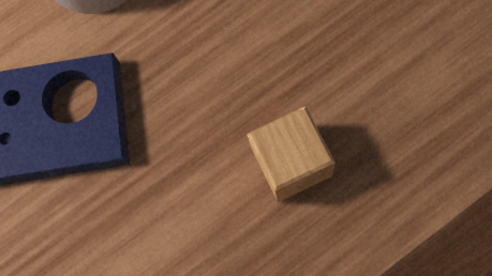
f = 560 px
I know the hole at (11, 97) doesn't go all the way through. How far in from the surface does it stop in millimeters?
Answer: 7
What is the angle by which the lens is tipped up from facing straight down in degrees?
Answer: 18
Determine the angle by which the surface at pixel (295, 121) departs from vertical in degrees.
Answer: 89
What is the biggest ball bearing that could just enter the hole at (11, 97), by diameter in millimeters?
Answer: 9
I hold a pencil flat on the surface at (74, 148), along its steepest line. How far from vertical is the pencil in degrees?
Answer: 90
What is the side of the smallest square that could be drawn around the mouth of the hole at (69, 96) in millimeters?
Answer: 27
